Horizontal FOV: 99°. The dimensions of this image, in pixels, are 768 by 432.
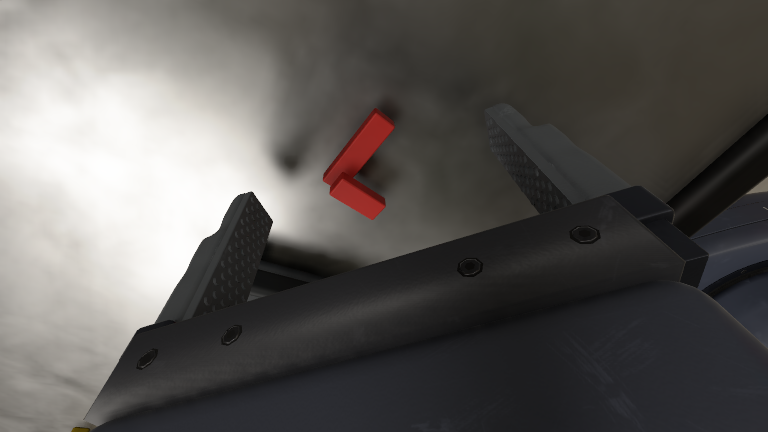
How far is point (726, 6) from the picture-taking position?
0.142 m

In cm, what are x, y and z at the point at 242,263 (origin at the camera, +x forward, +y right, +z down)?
(13.1, -5.6, 1.9)

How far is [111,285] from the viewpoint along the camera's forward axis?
21.2 cm

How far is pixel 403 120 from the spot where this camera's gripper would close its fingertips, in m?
0.031

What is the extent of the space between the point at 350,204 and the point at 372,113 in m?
0.046

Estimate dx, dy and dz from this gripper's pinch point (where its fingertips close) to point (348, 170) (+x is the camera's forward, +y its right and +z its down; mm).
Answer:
(13, -11, -1)

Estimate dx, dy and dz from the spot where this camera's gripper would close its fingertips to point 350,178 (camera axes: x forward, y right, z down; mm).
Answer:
(12, -10, 3)

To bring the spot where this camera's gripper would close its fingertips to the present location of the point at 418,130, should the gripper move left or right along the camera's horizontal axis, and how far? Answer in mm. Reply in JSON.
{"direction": "right", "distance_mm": 24}

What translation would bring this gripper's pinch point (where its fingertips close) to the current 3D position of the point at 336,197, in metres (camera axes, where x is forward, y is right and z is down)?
(0.012, -0.017, 0.012)

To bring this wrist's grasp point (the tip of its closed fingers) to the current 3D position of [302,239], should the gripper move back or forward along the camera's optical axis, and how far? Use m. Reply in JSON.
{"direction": "forward", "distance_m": 0.047}

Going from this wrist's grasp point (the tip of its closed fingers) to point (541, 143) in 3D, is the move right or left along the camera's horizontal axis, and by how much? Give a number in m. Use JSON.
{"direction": "right", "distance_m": 0.057}

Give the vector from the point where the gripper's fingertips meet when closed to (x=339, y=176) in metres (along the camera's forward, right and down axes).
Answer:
(0.012, -0.016, 0.002)

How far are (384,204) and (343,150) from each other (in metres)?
0.034

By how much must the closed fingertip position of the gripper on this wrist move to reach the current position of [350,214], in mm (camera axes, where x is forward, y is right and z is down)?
(39, -13, 21)

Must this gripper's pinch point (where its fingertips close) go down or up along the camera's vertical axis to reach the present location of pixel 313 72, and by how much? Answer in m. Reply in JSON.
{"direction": "up", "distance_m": 0.042}

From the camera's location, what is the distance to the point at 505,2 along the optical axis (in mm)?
136

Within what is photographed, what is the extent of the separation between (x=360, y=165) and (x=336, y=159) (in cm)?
1.3

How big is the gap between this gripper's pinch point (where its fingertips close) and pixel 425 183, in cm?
4.2

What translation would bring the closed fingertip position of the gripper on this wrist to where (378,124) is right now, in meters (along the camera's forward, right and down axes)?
(-0.001, 0.004, -0.021)

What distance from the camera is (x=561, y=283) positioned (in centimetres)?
5.3
